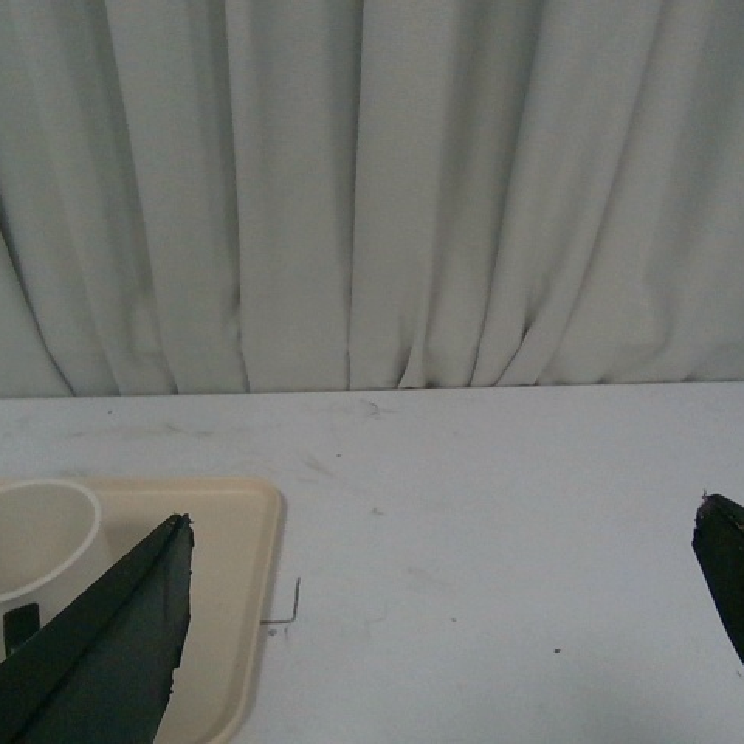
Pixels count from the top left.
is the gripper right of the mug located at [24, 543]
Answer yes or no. Yes
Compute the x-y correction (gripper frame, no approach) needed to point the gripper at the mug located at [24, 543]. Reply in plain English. The in-plane displacement from the gripper axis to the mug located at [24, 543] amounts to 22.8 centimetres left and 21.6 centimetres down.
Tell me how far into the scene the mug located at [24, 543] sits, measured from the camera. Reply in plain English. The camera sees the mug located at [24, 543] at a depth of 39.0 centimetres.
